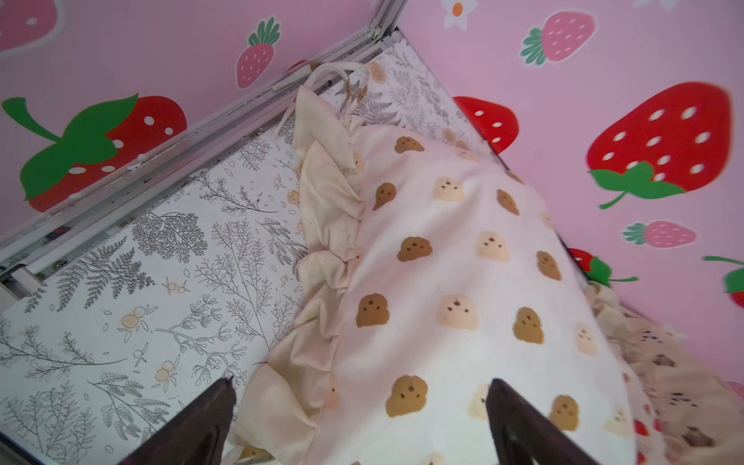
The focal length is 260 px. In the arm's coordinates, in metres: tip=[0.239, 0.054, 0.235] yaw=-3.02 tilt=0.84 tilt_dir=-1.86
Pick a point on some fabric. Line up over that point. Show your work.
Fabric: pixel (461, 307)
Where the gripper would land: (285, 342)
Offset right in the picture ≈ 0.144 m
Offset up in the picture ≈ 0.032 m
Picture right, in the arm's axes = (cos(yaw), sin(yaw)) = (cos(-3.02), sin(-3.02)) = (-0.993, -0.121)
Picture up, in the arm's axes = (-sin(yaw), cos(yaw)) = (0.121, -0.993)
Move = offset right × picture right + offset up × picture up = 0.144 × (-0.993, -0.121) + 0.032 × (0.121, -0.993) = (-0.139, -0.049) m
Goal = tip + move = (0.239, 0.054) + (-0.139, -0.049) = (0.100, 0.005) m
Length of the move = √((-0.139)² + (-0.049)²) = 0.147 m
Lined up before the move (within 0.02 m)? 0.147 ≥ 0.02, so no
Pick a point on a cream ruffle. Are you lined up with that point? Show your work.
Cream ruffle: pixel (288, 390)
Where the gripper would land: (285, 342)
Offset right in the picture ≈ 0.001 m
Offset up in the picture ≈ -0.040 m
Picture right, in the arm's axes = (cos(yaw), sin(yaw)) = (cos(-3.02), sin(-3.02)) = (-0.993, -0.121)
Picture up, in the arm's axes = (-sin(yaw), cos(yaw)) = (0.121, -0.993)
Move = offset right × picture right + offset up × picture up = 0.001 × (-0.993, -0.121) + (-0.040) × (0.121, -0.993) = (-0.006, 0.040) m
Goal = tip + move = (0.239, 0.054) + (-0.006, 0.040) = (0.233, 0.094) m
Length of the move = √((-0.006)² + 0.040²) = 0.040 m
Lined up (within 0.02 m)? 0.040 ≥ 0.02, so no
